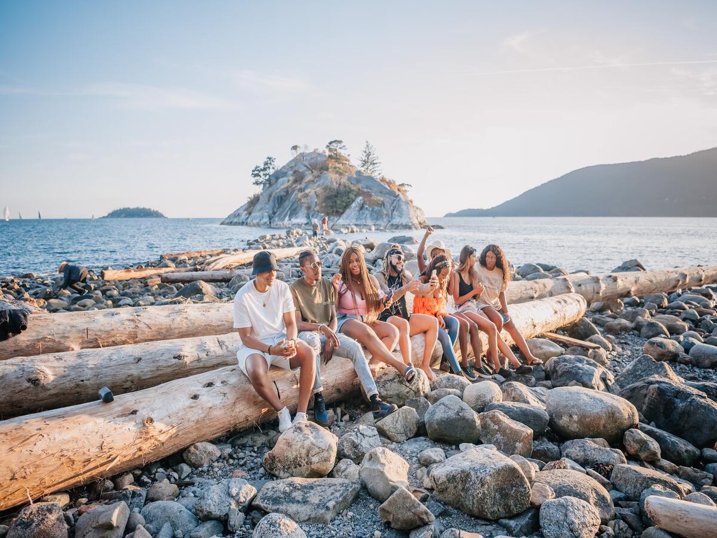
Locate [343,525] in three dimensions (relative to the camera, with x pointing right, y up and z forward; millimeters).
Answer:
(-110, -1930, 3002)

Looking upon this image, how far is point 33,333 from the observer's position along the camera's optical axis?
5086mm

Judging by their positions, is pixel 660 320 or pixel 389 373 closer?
pixel 389 373

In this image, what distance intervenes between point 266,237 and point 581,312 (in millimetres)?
28492

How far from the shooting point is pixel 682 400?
4.60 meters

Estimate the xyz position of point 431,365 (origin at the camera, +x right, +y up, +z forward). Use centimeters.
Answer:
(111, -148, 612)

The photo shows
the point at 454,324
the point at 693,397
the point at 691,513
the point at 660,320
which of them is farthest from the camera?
the point at 660,320

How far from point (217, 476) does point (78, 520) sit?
3.55ft

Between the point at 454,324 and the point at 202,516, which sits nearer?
the point at 202,516

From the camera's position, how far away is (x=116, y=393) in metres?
4.52

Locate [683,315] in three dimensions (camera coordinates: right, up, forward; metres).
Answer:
(8.32, -1.20, 10.20)

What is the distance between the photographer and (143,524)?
2945 mm

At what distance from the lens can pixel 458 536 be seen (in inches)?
104

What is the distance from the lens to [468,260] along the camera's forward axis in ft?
22.2

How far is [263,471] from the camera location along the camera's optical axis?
147 inches

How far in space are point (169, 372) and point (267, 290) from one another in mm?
1567

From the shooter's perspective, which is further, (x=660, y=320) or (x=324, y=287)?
(x=660, y=320)

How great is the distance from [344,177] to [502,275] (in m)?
71.1

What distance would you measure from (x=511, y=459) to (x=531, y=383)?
9.67ft

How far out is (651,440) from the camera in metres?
4.01

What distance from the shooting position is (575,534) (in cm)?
275

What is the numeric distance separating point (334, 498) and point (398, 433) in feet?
4.13

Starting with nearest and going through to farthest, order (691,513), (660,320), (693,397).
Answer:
(691,513)
(693,397)
(660,320)
